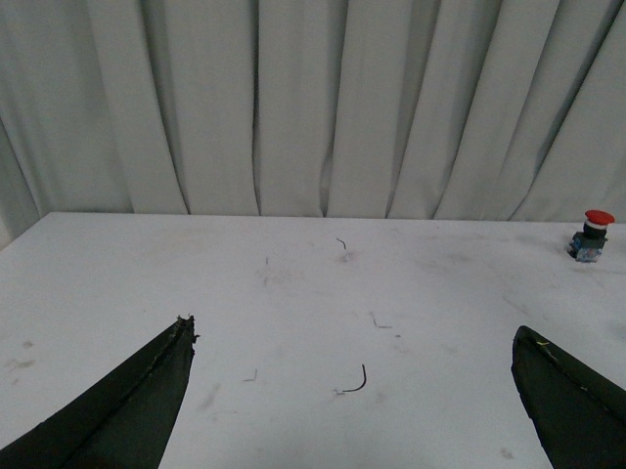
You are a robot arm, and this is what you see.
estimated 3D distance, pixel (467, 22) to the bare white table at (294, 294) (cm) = 43
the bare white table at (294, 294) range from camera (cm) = 52
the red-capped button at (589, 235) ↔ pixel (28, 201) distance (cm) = 91
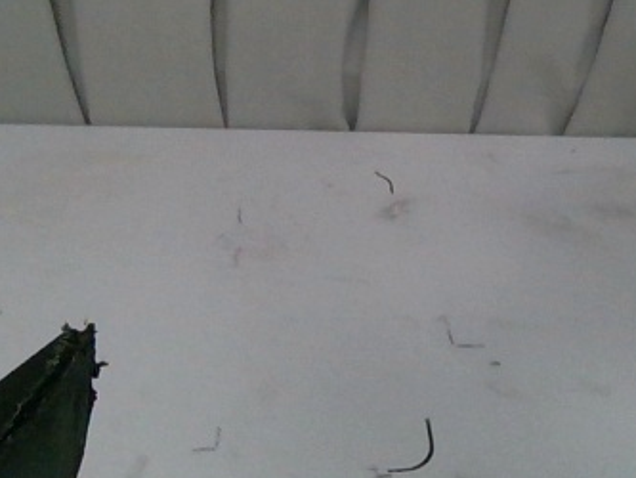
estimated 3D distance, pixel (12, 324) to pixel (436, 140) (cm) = 39
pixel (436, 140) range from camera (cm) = 69
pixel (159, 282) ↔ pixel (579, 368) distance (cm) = 28
